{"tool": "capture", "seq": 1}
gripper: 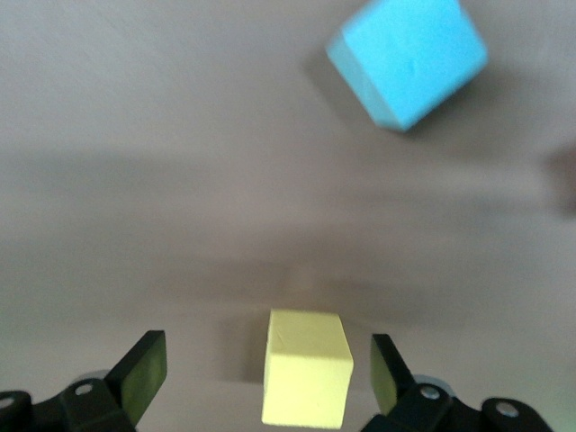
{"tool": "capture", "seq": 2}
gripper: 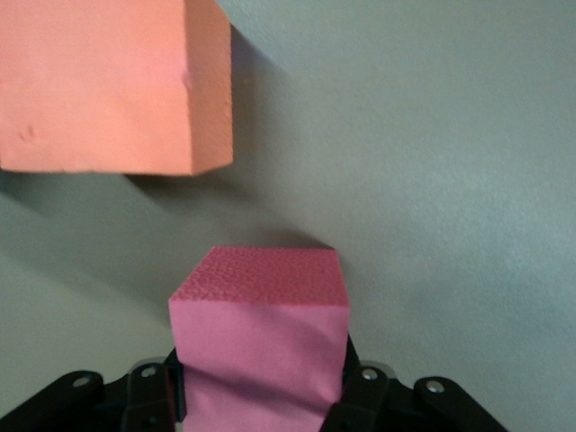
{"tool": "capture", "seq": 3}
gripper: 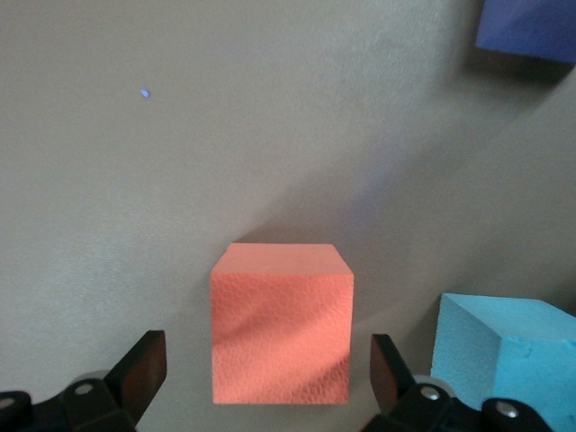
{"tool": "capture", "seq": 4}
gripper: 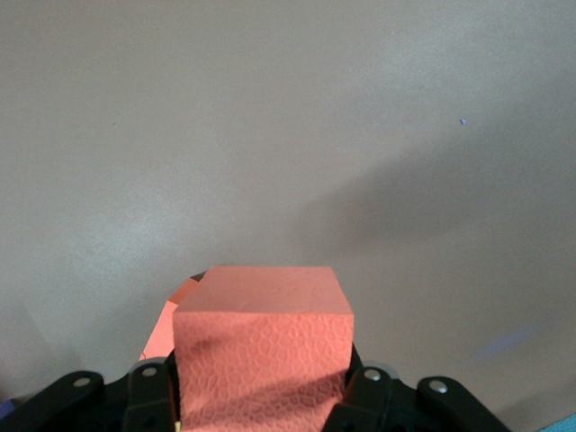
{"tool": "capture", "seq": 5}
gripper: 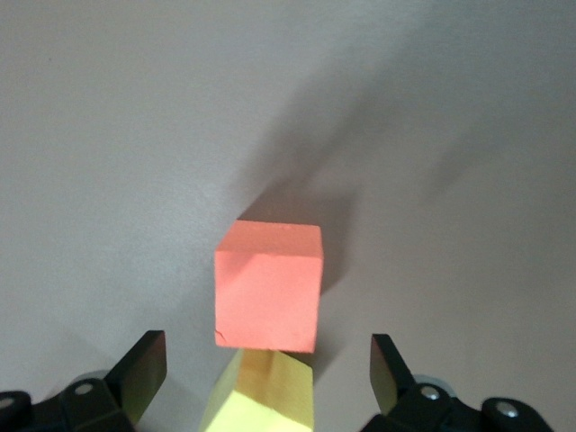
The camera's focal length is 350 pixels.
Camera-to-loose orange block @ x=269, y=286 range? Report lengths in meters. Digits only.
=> 0.19
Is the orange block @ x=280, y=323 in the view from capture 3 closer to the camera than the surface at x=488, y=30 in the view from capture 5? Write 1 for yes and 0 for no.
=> 1
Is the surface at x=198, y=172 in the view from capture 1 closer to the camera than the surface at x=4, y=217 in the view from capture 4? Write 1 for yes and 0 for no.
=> 1
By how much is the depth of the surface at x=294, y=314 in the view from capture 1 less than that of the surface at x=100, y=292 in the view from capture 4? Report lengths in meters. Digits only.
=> 0.05
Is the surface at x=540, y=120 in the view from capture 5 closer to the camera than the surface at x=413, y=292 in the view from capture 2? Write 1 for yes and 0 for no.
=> 0
